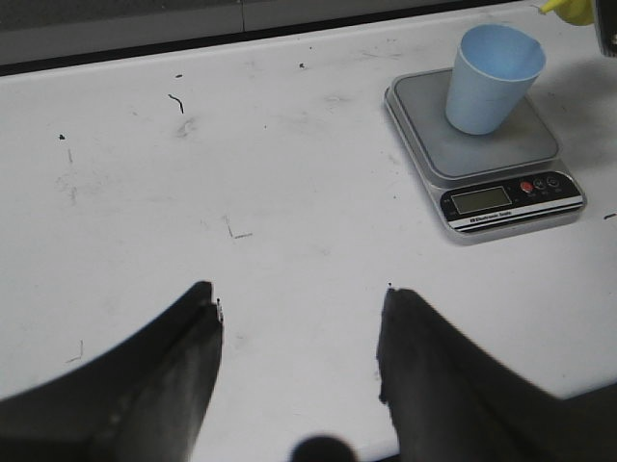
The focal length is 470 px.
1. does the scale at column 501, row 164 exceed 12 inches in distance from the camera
Yes
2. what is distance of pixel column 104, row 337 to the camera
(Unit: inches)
15.3 inches, roughly.
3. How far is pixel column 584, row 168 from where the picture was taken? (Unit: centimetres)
50.6 centimetres.
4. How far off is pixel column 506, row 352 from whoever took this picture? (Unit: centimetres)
Approximately 39.4 centimetres.
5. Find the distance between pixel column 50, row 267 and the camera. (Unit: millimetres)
It's 420 millimetres away.
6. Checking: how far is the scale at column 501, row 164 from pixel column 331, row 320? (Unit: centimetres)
22.5 centimetres or so.
